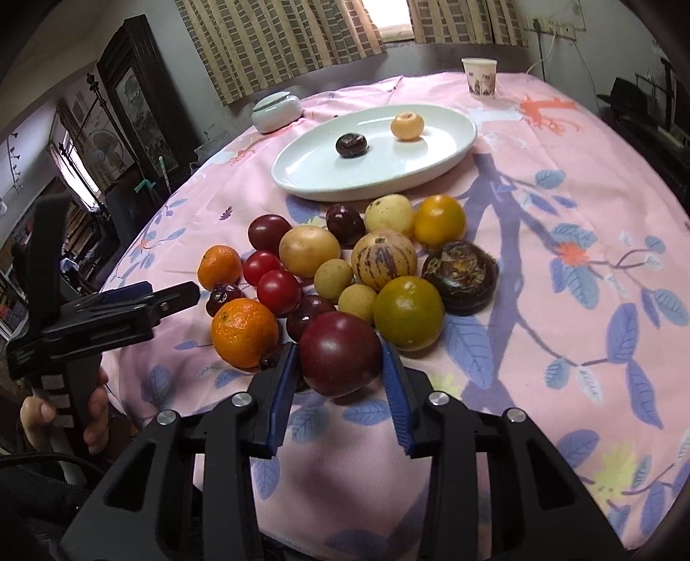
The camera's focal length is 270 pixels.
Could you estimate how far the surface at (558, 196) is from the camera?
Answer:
About 0.17 m from the camera.
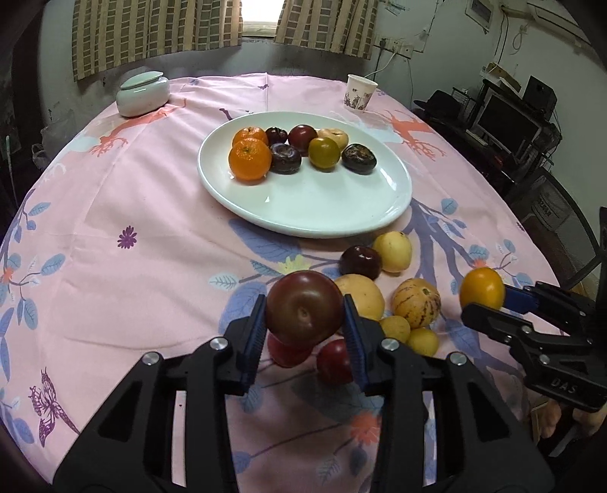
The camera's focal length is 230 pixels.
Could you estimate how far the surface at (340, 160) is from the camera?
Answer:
About 0.31 m from the camera.
